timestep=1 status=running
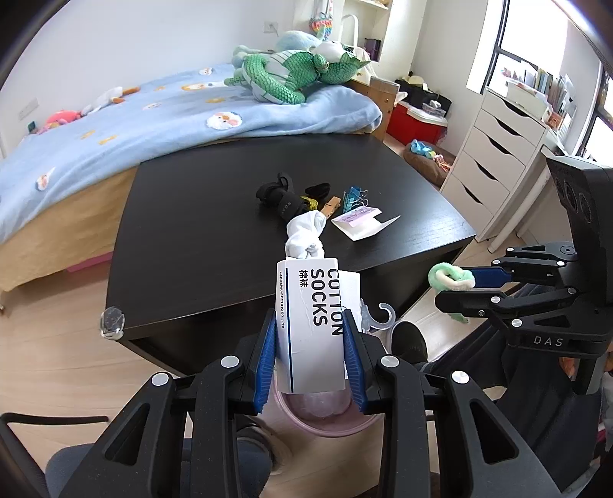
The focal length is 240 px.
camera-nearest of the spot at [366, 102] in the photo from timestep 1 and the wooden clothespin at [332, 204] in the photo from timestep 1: The wooden clothespin at [332, 204] in the photo from timestep 1
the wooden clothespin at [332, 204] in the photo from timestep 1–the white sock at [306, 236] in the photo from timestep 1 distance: 3.8 inches
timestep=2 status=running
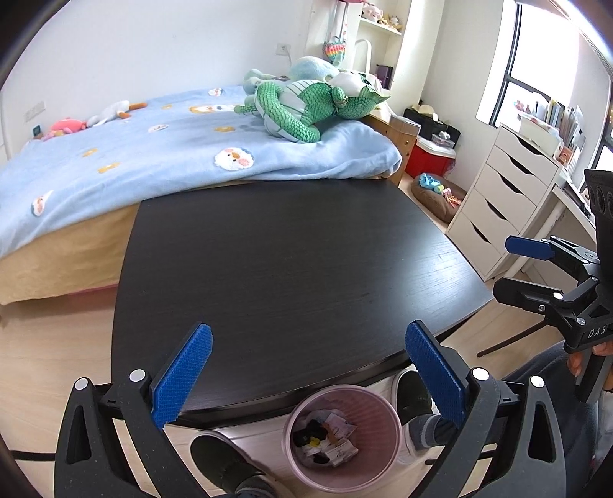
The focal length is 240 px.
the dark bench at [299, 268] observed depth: 12.7 inches
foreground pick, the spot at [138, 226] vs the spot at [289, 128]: The spot at [138, 226]
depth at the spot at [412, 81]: 49.4 inches
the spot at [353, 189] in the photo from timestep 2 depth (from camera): 19.7 inches
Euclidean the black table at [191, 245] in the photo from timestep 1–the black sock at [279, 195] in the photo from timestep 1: 5.2 inches
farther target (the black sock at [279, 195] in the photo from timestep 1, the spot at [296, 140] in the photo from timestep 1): The spot at [296, 140] in the photo from timestep 1
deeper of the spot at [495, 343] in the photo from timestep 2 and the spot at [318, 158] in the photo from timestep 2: The spot at [495, 343] in the photo from timestep 2
